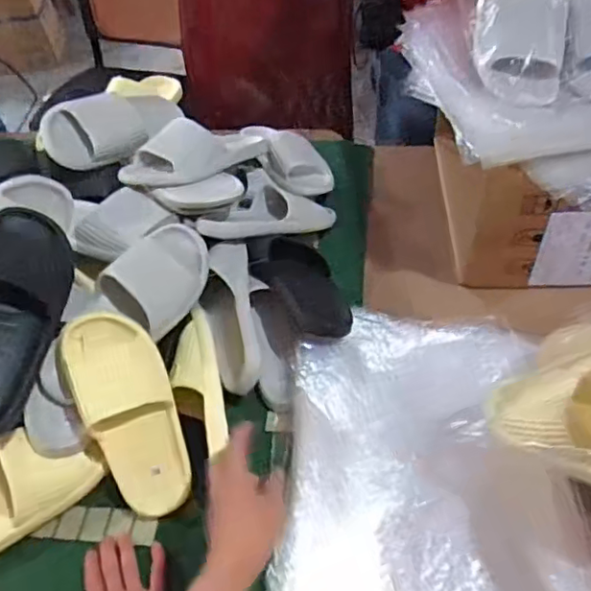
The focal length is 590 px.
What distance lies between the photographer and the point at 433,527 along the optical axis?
2.172 feet

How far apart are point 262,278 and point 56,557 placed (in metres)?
0.409

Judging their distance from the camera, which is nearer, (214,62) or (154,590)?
(154,590)

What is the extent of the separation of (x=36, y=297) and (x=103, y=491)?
0.248 m

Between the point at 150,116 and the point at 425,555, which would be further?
the point at 150,116

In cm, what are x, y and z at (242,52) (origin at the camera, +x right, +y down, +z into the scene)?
(-13.1, -60.0, 142.9)

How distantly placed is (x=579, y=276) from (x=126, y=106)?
0.735 meters

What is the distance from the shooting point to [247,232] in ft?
2.828

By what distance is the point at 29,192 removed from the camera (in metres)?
0.775

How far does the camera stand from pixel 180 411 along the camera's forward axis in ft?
2.399

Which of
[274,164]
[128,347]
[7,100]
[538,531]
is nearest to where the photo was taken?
[538,531]

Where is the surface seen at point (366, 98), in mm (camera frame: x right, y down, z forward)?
(167, -469, 1368)

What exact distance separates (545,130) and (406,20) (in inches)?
12.69

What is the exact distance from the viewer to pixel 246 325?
0.784 meters

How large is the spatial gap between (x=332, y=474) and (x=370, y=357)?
15.9 cm

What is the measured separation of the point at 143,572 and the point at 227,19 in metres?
1.199

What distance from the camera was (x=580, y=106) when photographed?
72.3cm

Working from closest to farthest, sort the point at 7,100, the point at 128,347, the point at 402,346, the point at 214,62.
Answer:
the point at 128,347, the point at 402,346, the point at 214,62, the point at 7,100

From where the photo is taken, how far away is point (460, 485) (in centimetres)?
67.1

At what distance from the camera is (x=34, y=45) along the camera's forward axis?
2.315 m

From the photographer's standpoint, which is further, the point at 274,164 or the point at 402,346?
the point at 274,164

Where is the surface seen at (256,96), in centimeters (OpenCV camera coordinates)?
(-10.0, -51.5, 150.4)

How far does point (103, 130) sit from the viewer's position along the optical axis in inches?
35.32
